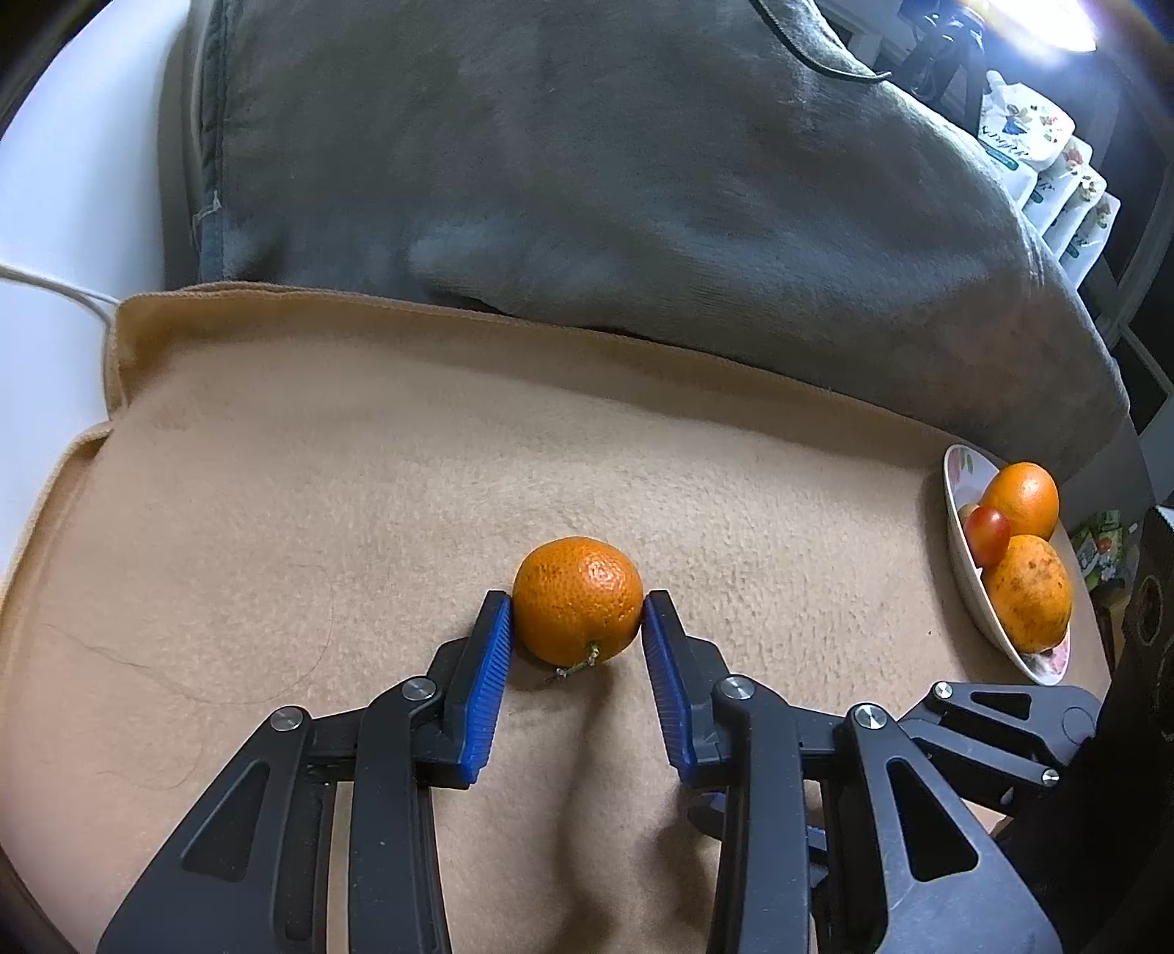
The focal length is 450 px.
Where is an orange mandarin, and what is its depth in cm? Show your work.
Position in the image: (578, 600)
Endpoints: (555, 540), (596, 664)
Size in the image = sqrt((596 - 555)**2 + (664 - 540)**2) = 131 px
Real size ~ 3.4 cm
Depth = focal length * real size / size in the image = 450 * 3.4 / 131 = 11.7 cm
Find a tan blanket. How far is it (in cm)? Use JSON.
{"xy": [331, 478], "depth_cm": 13.9}
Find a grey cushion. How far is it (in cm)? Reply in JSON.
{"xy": [624, 162], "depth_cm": 13.3}
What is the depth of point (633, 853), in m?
0.095
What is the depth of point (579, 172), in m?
0.138
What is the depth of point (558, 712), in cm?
11.7
